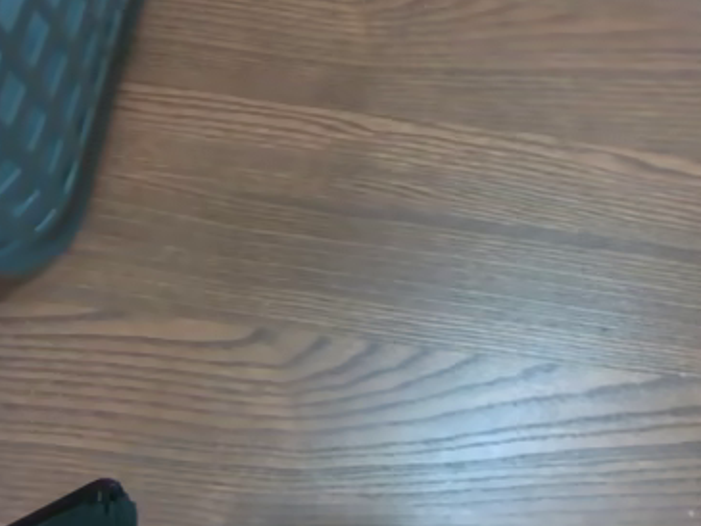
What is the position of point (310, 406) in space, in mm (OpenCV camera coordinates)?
(-22, 84, 369)

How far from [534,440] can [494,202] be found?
6.25 inches

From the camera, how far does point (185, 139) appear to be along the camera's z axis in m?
0.441

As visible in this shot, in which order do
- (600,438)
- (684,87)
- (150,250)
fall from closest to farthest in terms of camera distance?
(600,438) < (150,250) < (684,87)

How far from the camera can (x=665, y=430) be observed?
35.0cm

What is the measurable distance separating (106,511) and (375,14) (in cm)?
44.7

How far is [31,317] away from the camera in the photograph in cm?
39.8

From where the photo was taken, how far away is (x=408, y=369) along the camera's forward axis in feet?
1.227

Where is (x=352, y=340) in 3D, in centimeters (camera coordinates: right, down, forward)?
(0.2, 4.8, 38.3)

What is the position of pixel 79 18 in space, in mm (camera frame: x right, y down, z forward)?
(-140, -129, 363)

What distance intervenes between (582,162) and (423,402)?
0.666 feet

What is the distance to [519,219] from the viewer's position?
408mm

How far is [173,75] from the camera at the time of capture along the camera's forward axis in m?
0.461

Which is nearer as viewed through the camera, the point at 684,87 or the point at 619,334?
the point at 619,334

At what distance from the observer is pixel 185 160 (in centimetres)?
43.5

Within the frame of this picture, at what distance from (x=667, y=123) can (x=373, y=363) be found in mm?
278

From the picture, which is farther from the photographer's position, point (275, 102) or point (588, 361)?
point (275, 102)

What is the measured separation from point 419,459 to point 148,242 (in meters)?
0.214

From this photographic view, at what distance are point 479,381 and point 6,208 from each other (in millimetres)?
264

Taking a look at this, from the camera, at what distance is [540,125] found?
1.431 ft

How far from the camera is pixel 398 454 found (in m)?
0.356

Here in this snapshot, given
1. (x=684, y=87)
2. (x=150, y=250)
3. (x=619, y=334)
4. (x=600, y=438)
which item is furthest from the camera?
(x=684, y=87)

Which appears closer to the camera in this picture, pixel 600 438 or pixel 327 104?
pixel 600 438
